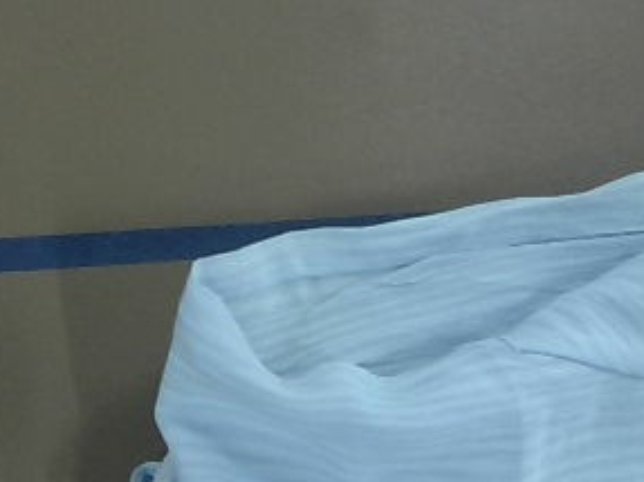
<question>how far is it the spot at <353, 393> to the spot at <59, 238>
I need it in meters.</question>
<answer>0.094 m.</answer>
<question>How far would I have to move to get from the spot at <319, 341> to the spot at <57, 137> in a straight line in meters?</question>
<answer>0.098 m.</answer>
<question>camera to the spot at <268, 227> distance pls
I need it in meters.</question>
<answer>0.311 m.</answer>
<question>Could you estimate how far the spot at <57, 137> is from the camera in meters?</question>
<answer>0.303 m.</answer>
<question>What depth does the camera see the spot at <353, 393> at in meters?</question>
<answer>0.287 m.</answer>
<question>If I drew a straight line from the spot at <418, 292> to the spot at <595, 377>, how long would it be in meters?</question>
<answer>0.057 m.</answer>
